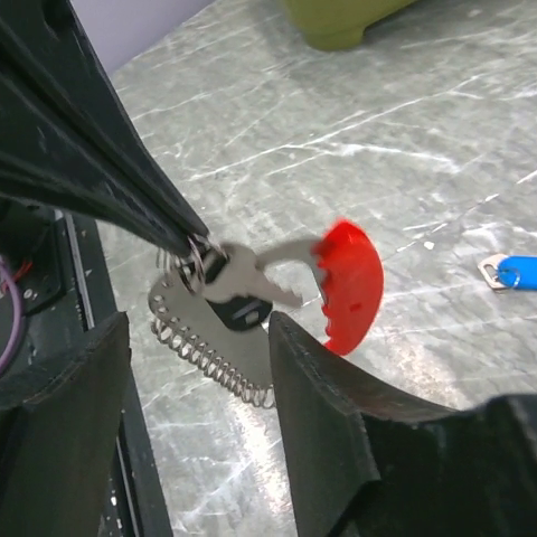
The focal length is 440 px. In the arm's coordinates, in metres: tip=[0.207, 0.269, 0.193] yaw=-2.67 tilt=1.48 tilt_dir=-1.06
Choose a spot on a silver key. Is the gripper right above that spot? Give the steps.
Silver key: at (241, 279)
Where the gripper would land: (324, 437)
Offset right in the image ≈ 0.014 m, after correcting for the viewing angle (in raw pixels, the point is left of the landing spot)
Offset up in the image ≈ 0.018 m
Image right, in the arm's axes = (cos(yaw), sin(yaw)) = (cos(-2.67), sin(-2.67)) = (-0.891, -0.454)
Image up, in the arm's axes = (-sin(yaw), cos(yaw)) = (0.454, -0.891)
Move = offset right · image right + offset up · image up = 0.014 · (-0.891, -0.454) + 0.018 · (0.454, -0.891) = (-0.004, -0.022) m
Goal = tip + move = (0.207, 0.269) + (-0.004, -0.022) = (0.203, 0.247) m
Length of the move = √((-0.004)² + (-0.022)²) = 0.022 m
Lined up (within 0.02 m)? 0.022 ≥ 0.02, so no
